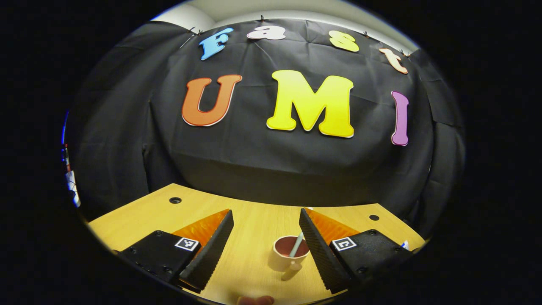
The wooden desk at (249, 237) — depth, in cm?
Around 31.6 cm
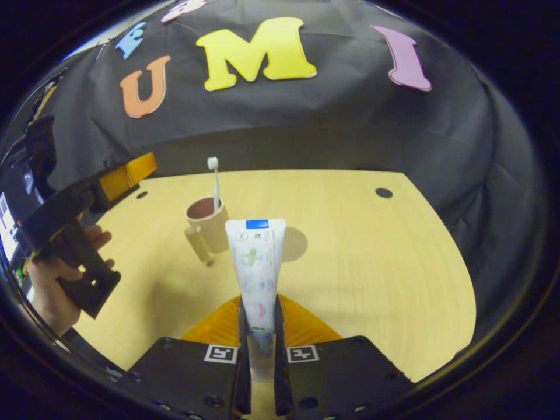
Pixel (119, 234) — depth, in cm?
Around 39.1 cm
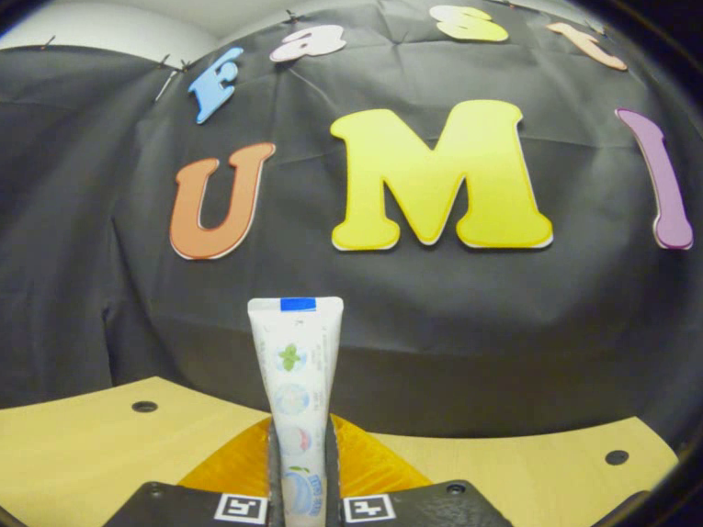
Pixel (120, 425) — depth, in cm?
Around 28.7 cm
